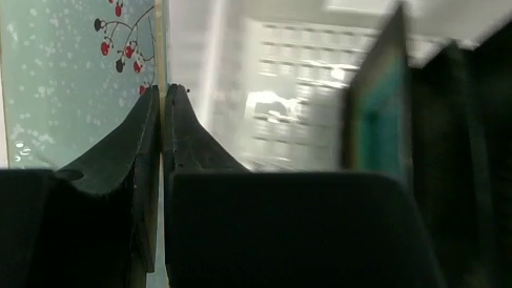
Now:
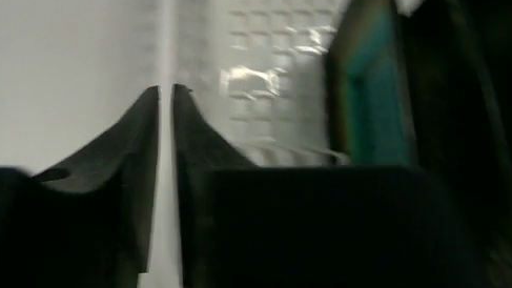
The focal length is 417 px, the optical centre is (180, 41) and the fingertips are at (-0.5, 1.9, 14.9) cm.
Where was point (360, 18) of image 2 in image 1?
[378, 61]
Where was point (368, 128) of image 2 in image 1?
[376, 161]
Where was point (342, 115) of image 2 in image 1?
[354, 145]
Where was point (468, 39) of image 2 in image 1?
[468, 97]
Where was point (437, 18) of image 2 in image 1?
[444, 74]
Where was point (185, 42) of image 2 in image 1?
[223, 63]
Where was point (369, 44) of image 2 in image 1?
[386, 89]
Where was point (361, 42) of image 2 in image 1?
[378, 82]
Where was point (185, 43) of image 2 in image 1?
[223, 64]
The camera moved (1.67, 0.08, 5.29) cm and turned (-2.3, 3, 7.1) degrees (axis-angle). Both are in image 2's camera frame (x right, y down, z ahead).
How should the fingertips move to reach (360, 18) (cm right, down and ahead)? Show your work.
In image 1: (378, 61)
Lens distortion: small
Without the rotation = (378, 61) rotated by (2.3, -3, -7.1) degrees = (352, 21)
Shift in x = 352 - 360 = -8 px, too small to triangulate
Depth by eye ≈ 28.0 cm
Right of the camera = (x - centre x) · depth / focal length = (360 - 180) · 28.0 / 417 = 12.1 cm
Down from the camera = (y - centre y) · depth / focal length = (18 - 41) · 28.0 / 417 = -1.5 cm
From the fingertips = (right, down, depth) - fingertips = (12.1, -1.5, 28.0) - (-0.5, 1.9, 14.9) = (12.6, -3.4, 13.1) cm
Between the fingers? no
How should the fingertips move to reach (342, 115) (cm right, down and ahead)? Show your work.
In image 1: (354, 145)
Lens distortion: small, but the point shifts too little to triangulate reliably
Depth by eye ≈ 35.3 cm
Right of the camera = (x - centre x) · depth / focal length = (342 - 180) · 35.3 / 417 = 13.7 cm
Down from the camera = (y - centre y) · depth / focal length = (115 - 41) · 35.3 / 417 = 6.3 cm
From the fingertips = (right, down, depth) - fingertips = (13.7, 6.3, 35.3) - (-0.5, 1.9, 14.9) = (14.2, 4.4, 20.4) cm
Between the fingers? no
